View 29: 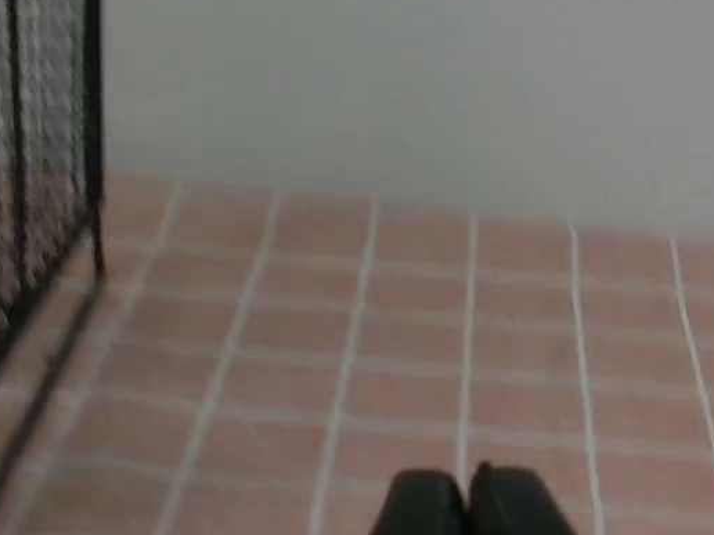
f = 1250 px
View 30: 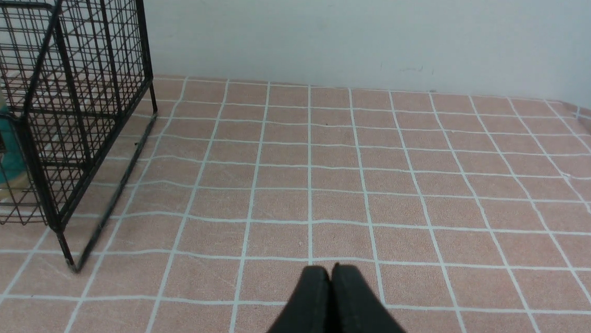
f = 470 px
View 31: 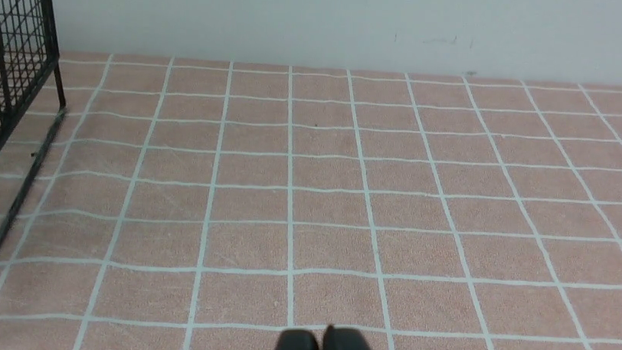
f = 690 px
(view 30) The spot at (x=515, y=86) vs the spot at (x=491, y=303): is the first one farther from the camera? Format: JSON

{"estimate": true}

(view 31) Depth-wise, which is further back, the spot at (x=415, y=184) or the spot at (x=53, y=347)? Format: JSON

{"estimate": "spot at (x=415, y=184)"}

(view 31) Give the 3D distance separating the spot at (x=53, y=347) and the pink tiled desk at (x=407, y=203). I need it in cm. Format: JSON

{"estimate_cm": 22.3}

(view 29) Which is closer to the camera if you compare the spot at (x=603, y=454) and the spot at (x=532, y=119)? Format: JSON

{"estimate": "spot at (x=603, y=454)"}

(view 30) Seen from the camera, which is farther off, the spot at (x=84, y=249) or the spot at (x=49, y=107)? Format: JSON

{"estimate": "spot at (x=49, y=107)"}

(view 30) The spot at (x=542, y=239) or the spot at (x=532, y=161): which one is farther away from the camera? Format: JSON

{"estimate": "spot at (x=532, y=161)"}

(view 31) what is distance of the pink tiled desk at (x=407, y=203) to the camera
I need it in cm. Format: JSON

{"estimate_cm": 43.4}

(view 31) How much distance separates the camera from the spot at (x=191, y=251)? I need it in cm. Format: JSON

{"estimate_cm": 37.9}

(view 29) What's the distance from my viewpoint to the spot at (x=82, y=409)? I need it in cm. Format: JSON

{"estimate_cm": 47.3}

